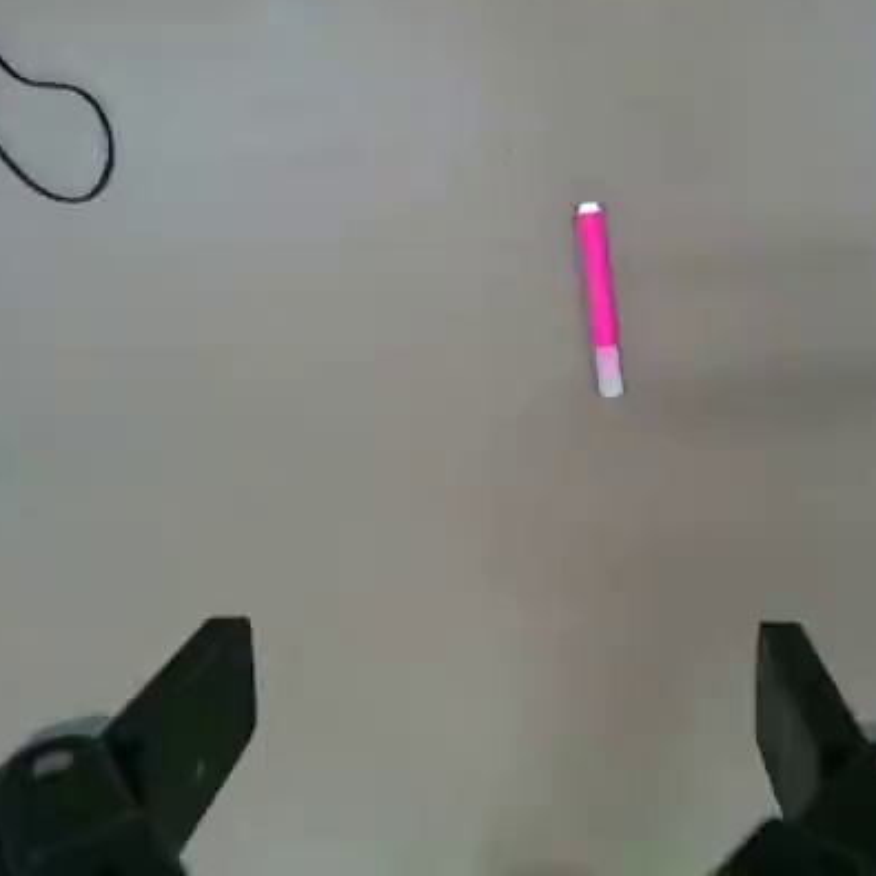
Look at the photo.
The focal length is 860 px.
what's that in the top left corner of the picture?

it's a loop of thin black cable or cord.

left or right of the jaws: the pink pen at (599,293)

right

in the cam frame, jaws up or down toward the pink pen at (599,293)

up

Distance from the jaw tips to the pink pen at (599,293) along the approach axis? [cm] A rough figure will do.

43

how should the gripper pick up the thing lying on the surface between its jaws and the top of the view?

grip across its middle

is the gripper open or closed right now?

open

